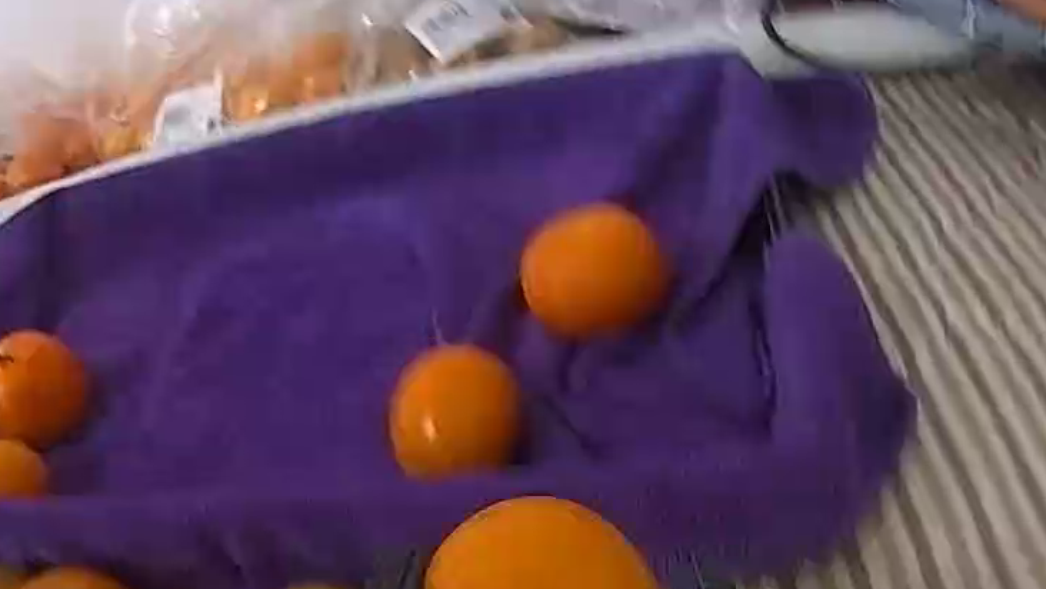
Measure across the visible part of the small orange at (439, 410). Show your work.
True size ≈ 3.2 cm
Endpoints: (390, 418), (520, 399)
Size in pixels = √((520 − 390)² + (418 − 399)²) = 131 px
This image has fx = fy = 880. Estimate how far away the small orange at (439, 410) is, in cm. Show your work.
Distance = focal length × true size / size in pixels = 880 × 3.2 / 131 = 21.5 cm
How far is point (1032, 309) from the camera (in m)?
0.226
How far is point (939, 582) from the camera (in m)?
0.173
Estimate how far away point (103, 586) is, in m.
0.195
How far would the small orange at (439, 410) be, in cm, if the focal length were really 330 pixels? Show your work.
Distance = focal length × true size / size in pixels = 330 × 3.2 / 131 = 8.1 cm
